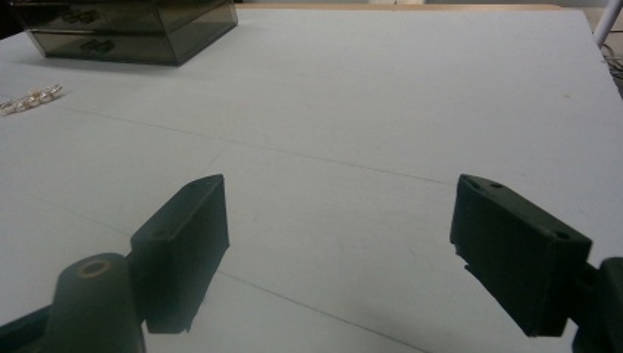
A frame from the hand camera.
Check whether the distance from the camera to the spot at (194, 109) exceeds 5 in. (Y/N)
Y

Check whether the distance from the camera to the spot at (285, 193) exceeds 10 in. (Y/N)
N

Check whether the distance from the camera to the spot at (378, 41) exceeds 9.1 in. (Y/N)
Y

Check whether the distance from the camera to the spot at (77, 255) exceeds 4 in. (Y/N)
Y

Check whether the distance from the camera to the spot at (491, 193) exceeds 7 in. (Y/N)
N

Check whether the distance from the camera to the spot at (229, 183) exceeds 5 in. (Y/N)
Y

